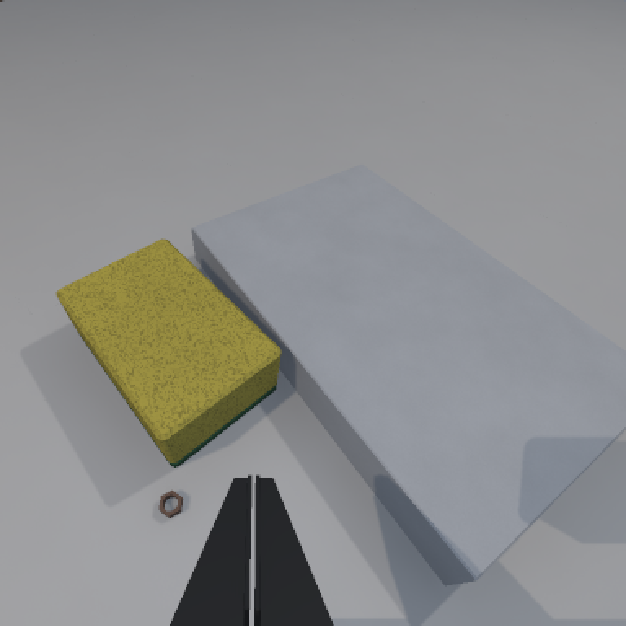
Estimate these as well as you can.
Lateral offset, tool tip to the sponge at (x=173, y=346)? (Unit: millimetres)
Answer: 39 millimetres to the left.
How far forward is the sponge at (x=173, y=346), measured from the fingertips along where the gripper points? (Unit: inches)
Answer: 3.6 inches.
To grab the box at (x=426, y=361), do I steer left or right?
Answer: Right.
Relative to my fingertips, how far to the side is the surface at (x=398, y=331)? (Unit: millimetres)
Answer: 77 millimetres to the right.
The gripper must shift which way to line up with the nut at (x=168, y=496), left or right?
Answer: Left.
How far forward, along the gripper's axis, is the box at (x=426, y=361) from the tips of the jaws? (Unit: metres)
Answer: 0.098 metres.
